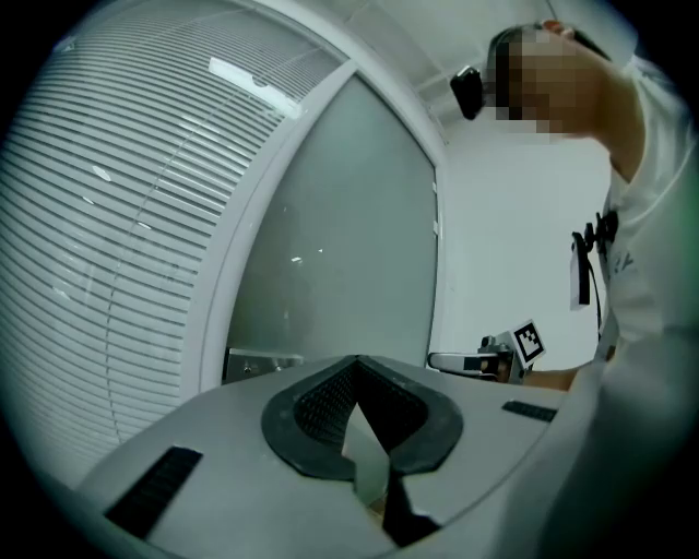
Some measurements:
1. Let me know the depth of pixel (434, 342). No need to be exact.
76 cm
2. Camera distance of pixel (210, 209)? No need to be exact.
21 cm
3. Pixel (377, 353) to pixel (272, 354), how far? No need to be exact.
36 cm
